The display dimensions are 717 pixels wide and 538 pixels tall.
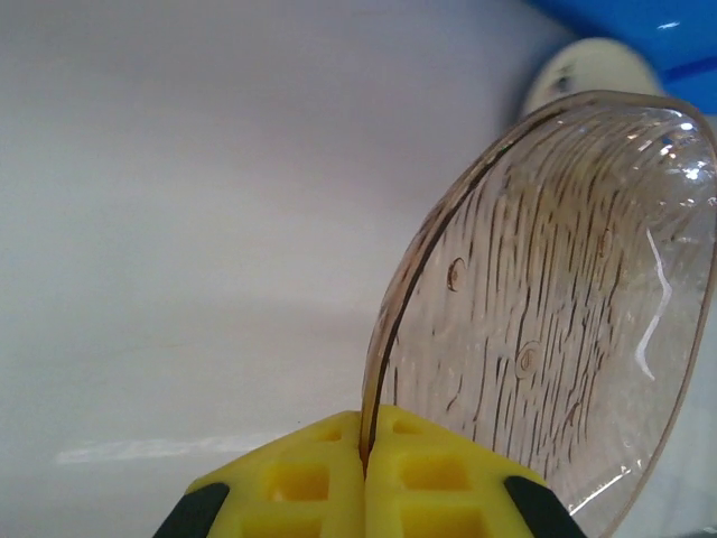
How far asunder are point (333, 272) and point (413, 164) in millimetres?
70

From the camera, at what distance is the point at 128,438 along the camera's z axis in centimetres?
16.9

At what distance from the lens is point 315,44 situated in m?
0.19

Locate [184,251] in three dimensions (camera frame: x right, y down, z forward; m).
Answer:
(-0.069, -0.007, 0.174)

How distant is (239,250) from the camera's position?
184mm

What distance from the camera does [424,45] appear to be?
0.22m

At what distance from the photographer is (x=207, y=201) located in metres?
0.18

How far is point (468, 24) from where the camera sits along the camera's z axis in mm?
232

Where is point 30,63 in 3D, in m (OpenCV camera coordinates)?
(-0.110, -0.069, 0.146)

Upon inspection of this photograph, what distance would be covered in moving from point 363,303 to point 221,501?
158mm

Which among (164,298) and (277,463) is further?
(164,298)

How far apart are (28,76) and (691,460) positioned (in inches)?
20.71

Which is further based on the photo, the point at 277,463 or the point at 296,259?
the point at 296,259

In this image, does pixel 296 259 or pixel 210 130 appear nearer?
pixel 210 130

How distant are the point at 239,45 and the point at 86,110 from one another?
0.208 ft

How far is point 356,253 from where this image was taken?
0.21m

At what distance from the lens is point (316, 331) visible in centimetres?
20.4

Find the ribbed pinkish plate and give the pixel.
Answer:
(549,291)
